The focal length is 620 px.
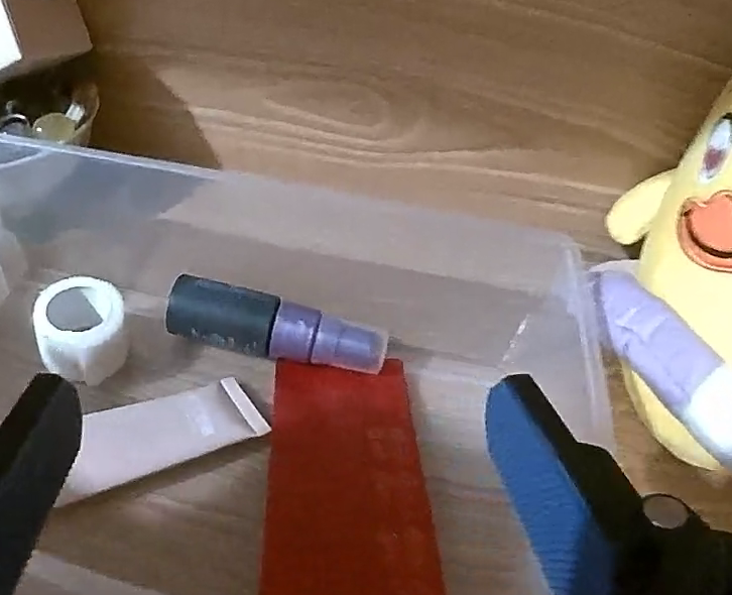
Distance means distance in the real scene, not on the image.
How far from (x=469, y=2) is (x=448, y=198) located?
0.108 m

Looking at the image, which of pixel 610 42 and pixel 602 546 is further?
pixel 610 42

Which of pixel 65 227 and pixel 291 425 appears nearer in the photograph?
pixel 291 425

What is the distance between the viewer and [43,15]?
25.2 cm

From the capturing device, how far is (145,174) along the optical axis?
227mm

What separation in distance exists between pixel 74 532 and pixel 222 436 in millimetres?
66

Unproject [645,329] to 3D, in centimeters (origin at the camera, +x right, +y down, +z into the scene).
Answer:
(9.9, 1.3, 20.4)

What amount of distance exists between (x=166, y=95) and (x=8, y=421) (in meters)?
0.269

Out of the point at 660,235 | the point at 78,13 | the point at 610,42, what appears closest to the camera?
the point at 660,235

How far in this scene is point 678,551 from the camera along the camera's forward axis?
71 millimetres

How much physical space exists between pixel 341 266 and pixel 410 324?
0.135 feet

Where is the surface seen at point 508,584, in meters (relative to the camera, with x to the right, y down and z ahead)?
(0.054, 0.105, 0.207)

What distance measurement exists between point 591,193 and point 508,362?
4.41 inches

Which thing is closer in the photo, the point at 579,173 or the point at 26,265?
the point at 26,265

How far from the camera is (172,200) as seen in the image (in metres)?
0.234

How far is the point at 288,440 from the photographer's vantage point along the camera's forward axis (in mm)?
224

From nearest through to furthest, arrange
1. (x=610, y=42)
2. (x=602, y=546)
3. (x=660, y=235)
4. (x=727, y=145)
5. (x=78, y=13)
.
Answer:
(x=602, y=546), (x=727, y=145), (x=660, y=235), (x=610, y=42), (x=78, y=13)

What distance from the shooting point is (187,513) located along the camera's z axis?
20.7cm

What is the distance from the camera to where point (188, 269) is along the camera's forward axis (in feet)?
0.846

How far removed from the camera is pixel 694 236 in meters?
0.215

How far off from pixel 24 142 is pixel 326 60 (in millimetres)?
151

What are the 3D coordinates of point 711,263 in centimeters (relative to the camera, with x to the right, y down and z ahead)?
(12.8, -0.9, 20.4)

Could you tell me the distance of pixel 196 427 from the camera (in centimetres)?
22.1
